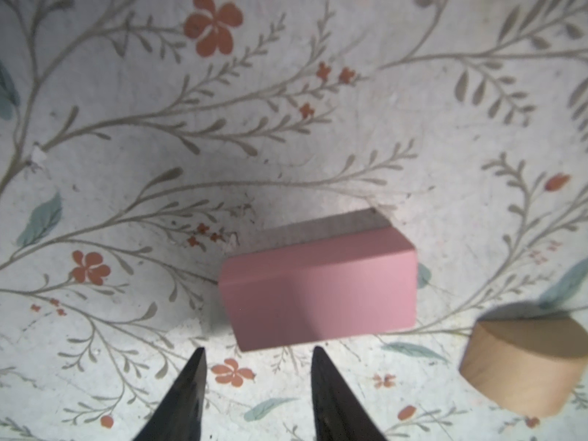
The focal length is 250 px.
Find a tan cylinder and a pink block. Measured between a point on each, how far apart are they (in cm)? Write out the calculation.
Tan cylinder: at (526, 362), depth ≈ 8.7 cm
Pink block: at (337, 287), depth ≈ 7.6 cm
Gap across the image ≈ 7.5 cm
Depth gap = 8.7 - 7.6 = 1.1 cm
Straight-line distance = sqrt(gap across the image^2 + depth gap^2) = sqrt(7.5^2 + 1.1^2) = 7.6 cm
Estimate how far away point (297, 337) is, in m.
0.084
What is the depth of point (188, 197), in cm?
8.3
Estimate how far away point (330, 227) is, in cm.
8.5
